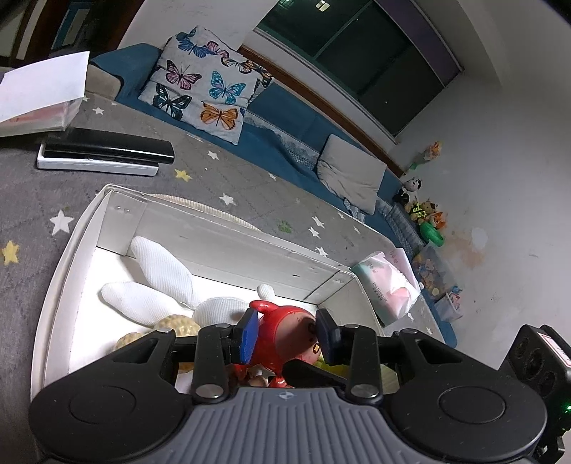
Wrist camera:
- farthest of the point at (274,115) and the point at (226,155): the point at (274,115)
- the point at (418,239) → the point at (226,155) length: 201 cm
- line length the point at (458,425) to the point at (224,309): 17 cm
- the point at (392,330) camera depth: 44 cm
